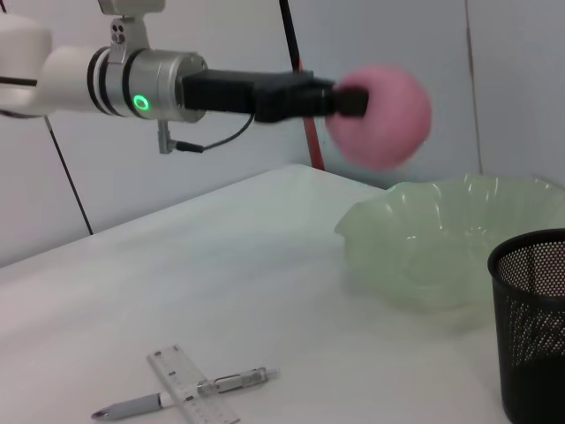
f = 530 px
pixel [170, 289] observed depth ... 24 in.
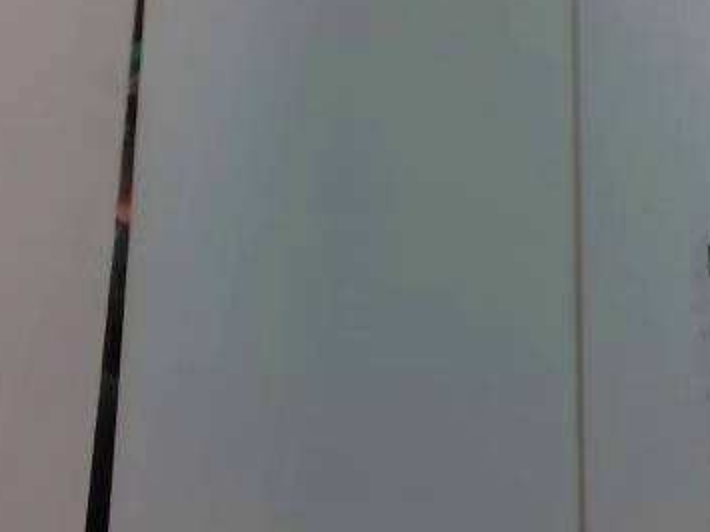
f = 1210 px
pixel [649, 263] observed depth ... 20 in.
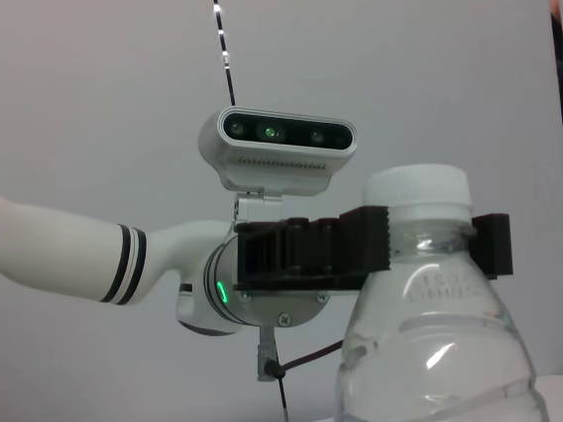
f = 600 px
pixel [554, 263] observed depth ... 31 in.
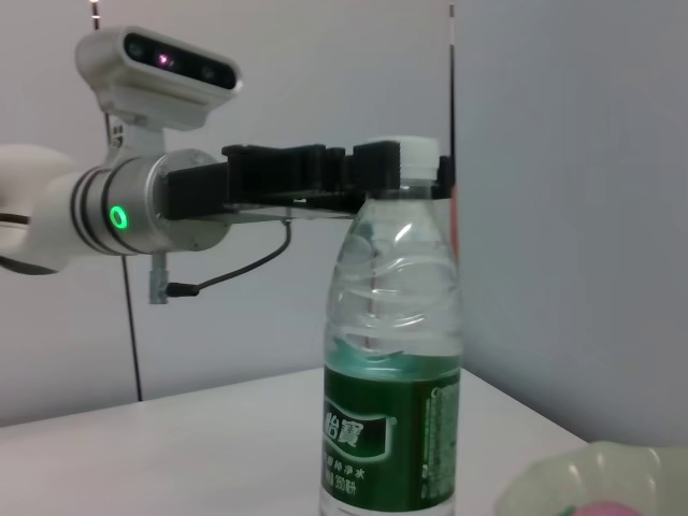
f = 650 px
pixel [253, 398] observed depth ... 29 in.
